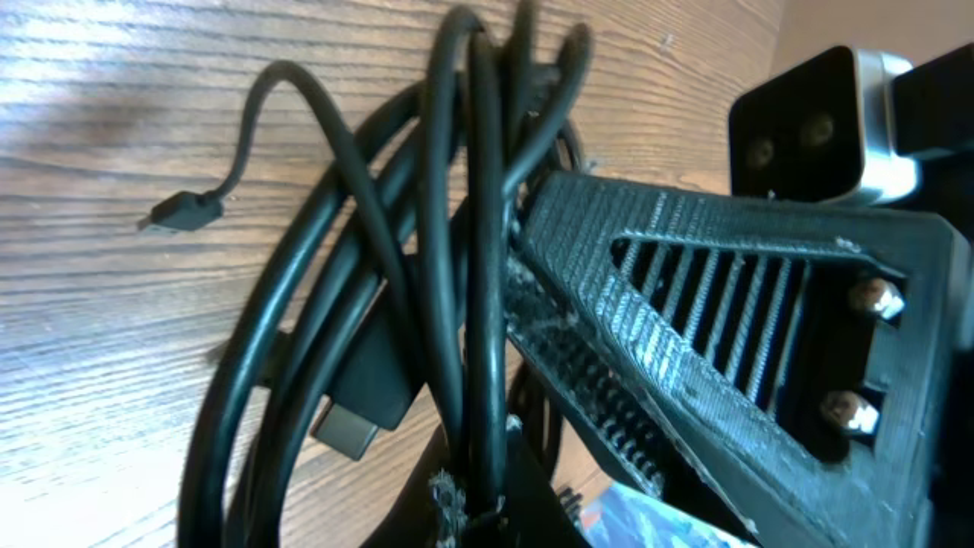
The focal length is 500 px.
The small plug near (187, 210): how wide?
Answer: 0.016 meters
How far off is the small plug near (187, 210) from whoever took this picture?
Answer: 0.216 meters
